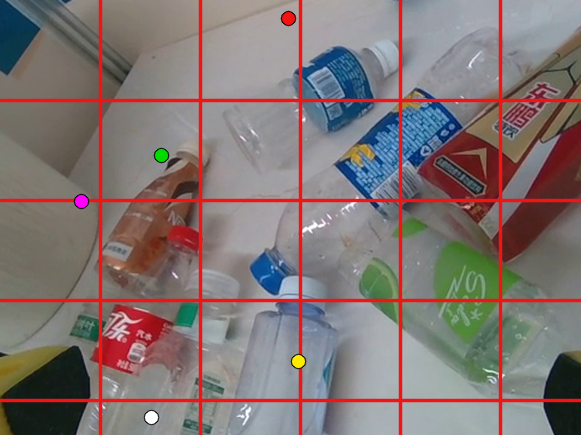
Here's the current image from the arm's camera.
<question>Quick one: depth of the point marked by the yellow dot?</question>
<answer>0.287 meters</answer>
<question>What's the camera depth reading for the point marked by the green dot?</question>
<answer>0.587 meters</answer>
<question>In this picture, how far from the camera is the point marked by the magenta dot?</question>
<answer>0.581 meters</answer>
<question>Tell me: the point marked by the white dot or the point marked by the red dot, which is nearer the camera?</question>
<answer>the point marked by the white dot</answer>
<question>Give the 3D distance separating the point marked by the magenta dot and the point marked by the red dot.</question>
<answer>0.340 meters</answer>
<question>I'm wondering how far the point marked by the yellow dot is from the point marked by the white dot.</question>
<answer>0.124 meters</answer>
